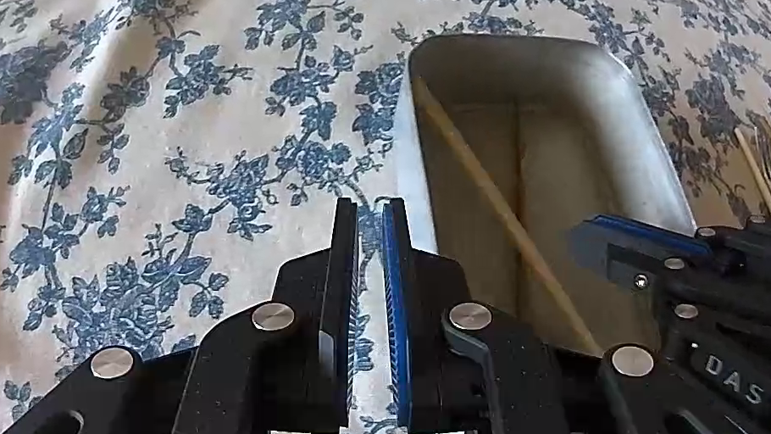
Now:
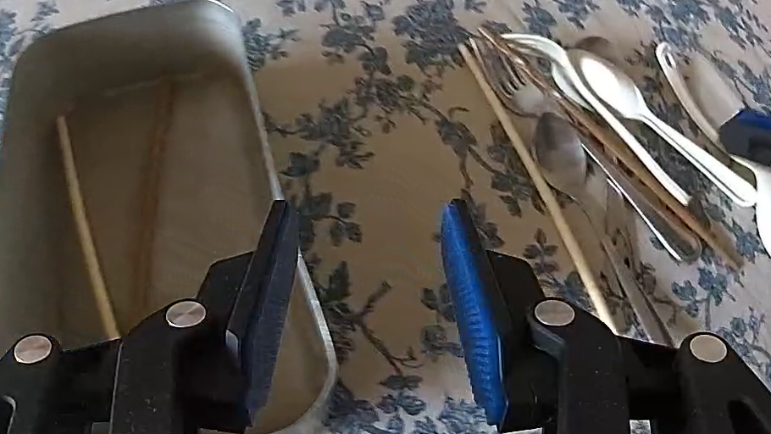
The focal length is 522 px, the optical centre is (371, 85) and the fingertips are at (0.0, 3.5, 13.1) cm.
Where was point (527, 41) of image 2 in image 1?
out of view
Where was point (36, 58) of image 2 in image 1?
[424, 59]
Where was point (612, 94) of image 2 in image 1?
out of view
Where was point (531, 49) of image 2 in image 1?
out of view
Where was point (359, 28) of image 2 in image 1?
[663, 93]
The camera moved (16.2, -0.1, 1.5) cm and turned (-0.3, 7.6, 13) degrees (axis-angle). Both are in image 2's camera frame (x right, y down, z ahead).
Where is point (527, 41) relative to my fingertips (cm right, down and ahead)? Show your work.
In image 1: out of view, so can't triangulate
Depth ≈ 30.4 cm
Right of the camera ≈ 9.4 cm
Down from the camera ≈ -2.6 cm
From the fingertips = (right, down, depth) - fingertips = (9.4, -2.6, 30.4) - (0.0, 3.5, 13.1) = (9.4, -6.1, 17.3) cm
Would closing now pinch that exact spot? no
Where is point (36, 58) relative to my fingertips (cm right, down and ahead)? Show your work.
In image 1: (424, 59)
Lens distortion: too large to triangulate
Depth ≈ 23.0 cm
Right of the camera ≈ -17.3 cm
Down from the camera ≈ -1.4 cm
From the fingertips = (right, down, depth) - fingertips = (-17.3, -1.4, 23.0) - (0.0, 3.5, 13.1) = (-17.3, -4.9, 9.9) cm
Would closing now pinch that exact spot? no
